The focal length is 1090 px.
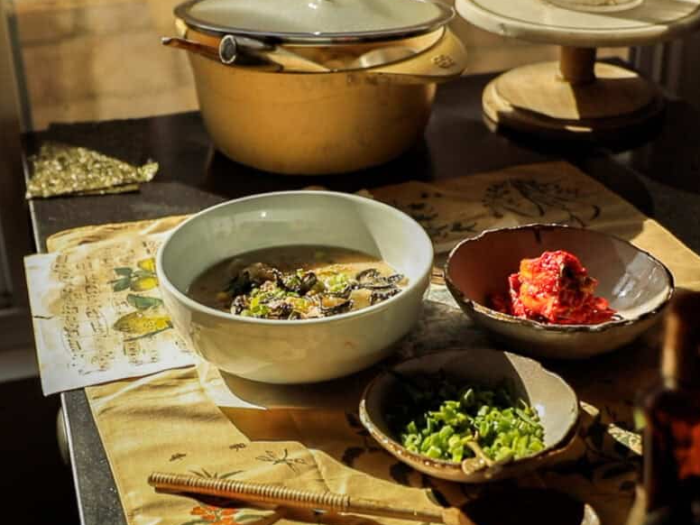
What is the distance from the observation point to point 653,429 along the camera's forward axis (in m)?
0.51

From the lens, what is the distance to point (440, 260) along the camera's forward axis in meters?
1.09

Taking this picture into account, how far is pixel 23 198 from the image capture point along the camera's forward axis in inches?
56.5

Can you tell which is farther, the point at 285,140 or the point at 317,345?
the point at 285,140

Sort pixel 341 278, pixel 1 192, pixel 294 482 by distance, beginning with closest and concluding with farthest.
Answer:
1. pixel 294 482
2. pixel 341 278
3. pixel 1 192

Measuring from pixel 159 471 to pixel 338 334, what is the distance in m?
0.17

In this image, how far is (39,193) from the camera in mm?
1224

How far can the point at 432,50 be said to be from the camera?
1.16 meters

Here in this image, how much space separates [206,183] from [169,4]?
0.31 meters

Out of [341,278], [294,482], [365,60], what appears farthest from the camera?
[365,60]

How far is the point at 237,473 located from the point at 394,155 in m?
0.55

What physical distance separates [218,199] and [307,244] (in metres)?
0.22

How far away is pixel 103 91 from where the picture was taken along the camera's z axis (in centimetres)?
144

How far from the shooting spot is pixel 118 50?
1427 mm

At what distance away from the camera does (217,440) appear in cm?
84

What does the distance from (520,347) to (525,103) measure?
521 millimetres

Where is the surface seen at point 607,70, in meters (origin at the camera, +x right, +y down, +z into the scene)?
(0.34, -0.25, 1.41)

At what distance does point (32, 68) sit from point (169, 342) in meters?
0.60

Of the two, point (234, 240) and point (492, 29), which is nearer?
point (234, 240)

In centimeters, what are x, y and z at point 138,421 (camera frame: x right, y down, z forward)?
(-17, 13, 86)

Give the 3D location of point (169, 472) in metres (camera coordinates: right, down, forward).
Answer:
(-0.13, 0.15, 0.80)

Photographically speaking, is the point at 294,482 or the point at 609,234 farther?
the point at 609,234

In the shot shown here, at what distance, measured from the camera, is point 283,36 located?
113 cm
